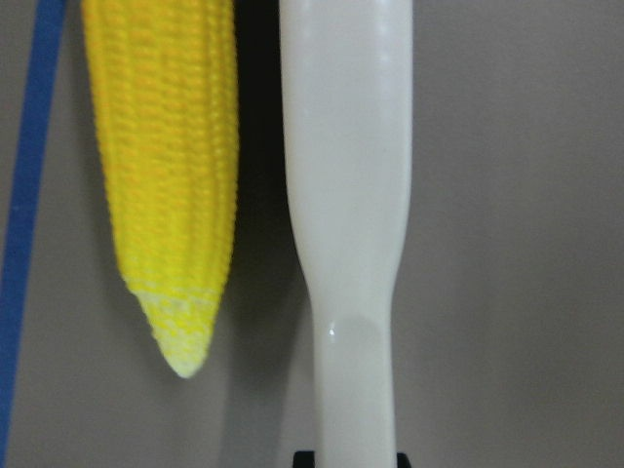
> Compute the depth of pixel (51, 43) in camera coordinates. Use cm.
Maybe 16.9 cm.
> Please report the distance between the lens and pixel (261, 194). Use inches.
The depth is 7.3 in.
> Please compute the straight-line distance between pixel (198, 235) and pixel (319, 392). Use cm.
Straight line: 6.2 cm.
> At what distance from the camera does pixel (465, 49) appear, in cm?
That's 19.1 cm.
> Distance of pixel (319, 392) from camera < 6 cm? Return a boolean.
false
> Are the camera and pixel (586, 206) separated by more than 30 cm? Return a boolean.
false
